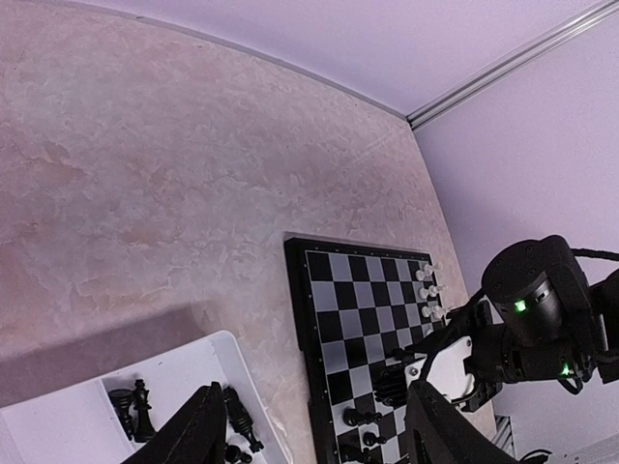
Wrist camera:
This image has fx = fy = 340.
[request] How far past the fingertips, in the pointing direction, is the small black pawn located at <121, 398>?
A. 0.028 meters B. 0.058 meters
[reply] B
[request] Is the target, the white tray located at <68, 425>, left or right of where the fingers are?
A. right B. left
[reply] B
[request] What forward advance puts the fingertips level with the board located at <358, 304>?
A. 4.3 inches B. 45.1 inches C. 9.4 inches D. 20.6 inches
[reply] C
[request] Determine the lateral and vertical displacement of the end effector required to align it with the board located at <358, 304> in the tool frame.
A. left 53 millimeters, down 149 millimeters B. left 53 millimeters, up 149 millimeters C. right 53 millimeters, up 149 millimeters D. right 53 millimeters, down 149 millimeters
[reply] D
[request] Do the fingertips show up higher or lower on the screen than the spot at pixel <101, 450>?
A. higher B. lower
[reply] A
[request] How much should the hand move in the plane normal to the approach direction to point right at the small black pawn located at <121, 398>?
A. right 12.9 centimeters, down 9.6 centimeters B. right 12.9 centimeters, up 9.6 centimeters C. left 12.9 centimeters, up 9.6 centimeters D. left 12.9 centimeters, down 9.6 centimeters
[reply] D
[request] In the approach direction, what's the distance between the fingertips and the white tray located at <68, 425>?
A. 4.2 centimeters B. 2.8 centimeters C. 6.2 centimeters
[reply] B
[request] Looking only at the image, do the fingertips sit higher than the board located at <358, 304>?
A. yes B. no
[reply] B
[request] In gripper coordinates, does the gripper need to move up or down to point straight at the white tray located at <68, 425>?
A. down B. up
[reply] A
